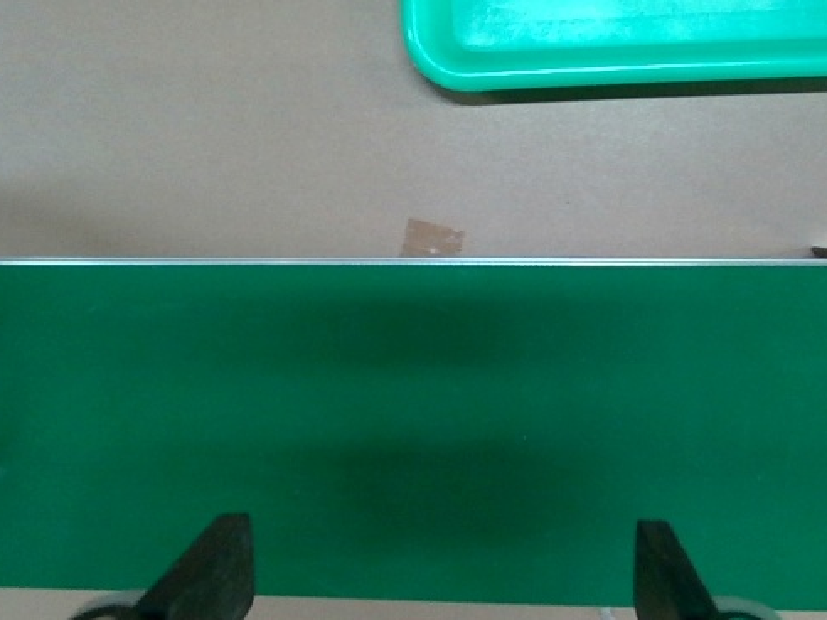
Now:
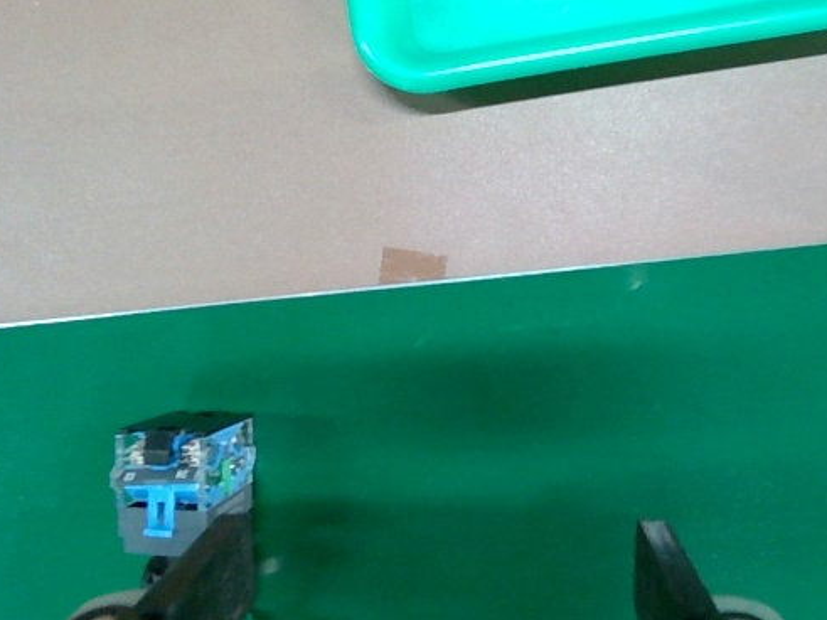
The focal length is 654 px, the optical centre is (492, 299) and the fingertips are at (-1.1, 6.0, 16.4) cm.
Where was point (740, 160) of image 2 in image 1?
[723, 176]
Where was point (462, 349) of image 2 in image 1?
[482, 321]
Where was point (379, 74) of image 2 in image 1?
[423, 70]
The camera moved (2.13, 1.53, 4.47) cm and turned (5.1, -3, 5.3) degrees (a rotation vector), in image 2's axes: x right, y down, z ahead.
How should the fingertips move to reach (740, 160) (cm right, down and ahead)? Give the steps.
Match in image 1: (723, 176)
Lens distortion: small
Without the rotation = (723, 176) rotated by (-5.1, 3, -5.3) degrees = (749, 211)
Disparity in y = 211 - 160 = 51 px
Pixels from centre = 211 - 299 = -88 px
Depth = (focal length × move down - pixels from centre × move ahead) / disparity = (654 × 1.53 - (-88) × 4.47) / 51 = (1000.62 - (-393.36)) / 51 = 1393.98 / 51 = 27.3 cm
Right of the camera = (x - centre x) × depth / focal length = (740 - 492) × 27.3 / 654 = 10.4 cm
Down from the camera = (y - centre y) × depth / focal length = (160 - 299) × 27.3 / 654 = -5.8 cm
Offset = (right, down, depth) - fingertips = (10.4, -5.8, 27.3) - (-1.1, 6.0, 16.4) = (11.5, -11.8, 10.9) cm
Would the fingertips close on that exact spot? no
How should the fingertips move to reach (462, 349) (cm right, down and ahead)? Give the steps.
Match in image 1: (482, 321)
Lens distortion: small
Without the rotation = (482, 321) rotated by (-5.1, 3, -5.3) degrees = (521, 379)
Disparity in x = 521 - 462 = 59 px
Pixels from centre = 521 - 492 = 29 px
Depth = (focal length × move right - pixels from centre × move ahead) / disparity = (654 × 2.13 - 29 × 4.47) / 59 = (1393.02 - 129.63) / 59 = 1263.39 / 59 = 21.4 cm
Right of the camera = (x - centre x) × depth / focal length = (462 - 492) × 21.4 / 654 = -1.0 cm
Down from the camera = (y - centre y) × depth / focal length = (349 - 299) × 21.4 / 654 = 1.6 cm
Offset = (right, down, depth) - fingertips = (-1.0, 1.6, 21.4) - (-1.1, 6.0, 16.4) = (0.1, -4.4, 5.0) cm
Would the fingertips close on that exact spot? no
